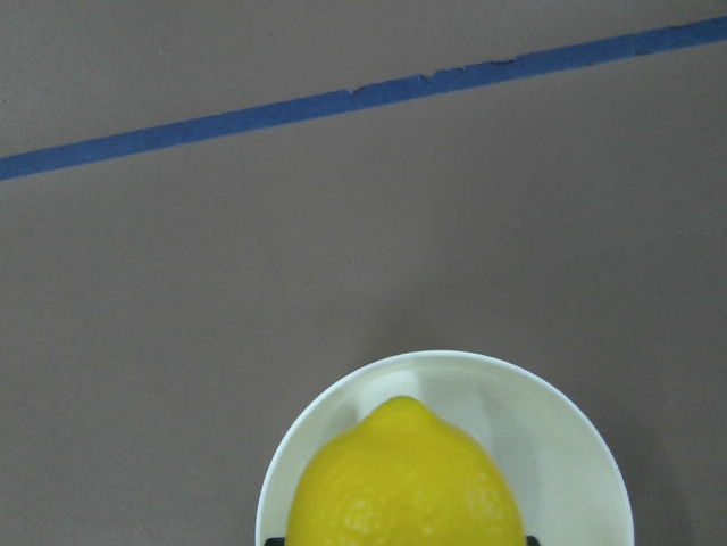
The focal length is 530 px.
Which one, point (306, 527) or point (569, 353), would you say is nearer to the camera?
point (306, 527)

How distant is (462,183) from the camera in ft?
0.704

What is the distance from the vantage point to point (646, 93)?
0.698 feet

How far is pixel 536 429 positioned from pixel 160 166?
0.182 meters

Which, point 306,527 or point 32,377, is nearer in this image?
point 306,527

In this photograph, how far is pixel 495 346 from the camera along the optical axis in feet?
0.695

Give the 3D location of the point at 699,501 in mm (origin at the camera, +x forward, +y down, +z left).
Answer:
(207, 89, -132)

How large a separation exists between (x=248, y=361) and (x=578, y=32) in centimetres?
18.9

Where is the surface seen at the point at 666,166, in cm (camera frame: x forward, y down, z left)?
(21.2, -4.4, -12.1)

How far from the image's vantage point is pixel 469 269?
0.213 m

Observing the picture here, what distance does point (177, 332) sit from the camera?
0.712 ft

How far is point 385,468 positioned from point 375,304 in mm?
77

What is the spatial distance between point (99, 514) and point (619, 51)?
0.284m

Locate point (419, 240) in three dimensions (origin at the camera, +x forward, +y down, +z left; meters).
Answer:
(0.214, -0.014, -0.023)

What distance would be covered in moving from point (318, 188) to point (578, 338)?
12.1cm

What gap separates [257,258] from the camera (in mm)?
217

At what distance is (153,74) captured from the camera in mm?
220

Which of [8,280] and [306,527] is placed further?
[8,280]

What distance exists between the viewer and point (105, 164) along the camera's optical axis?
220mm

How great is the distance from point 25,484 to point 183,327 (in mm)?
93

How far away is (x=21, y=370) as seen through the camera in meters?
0.219
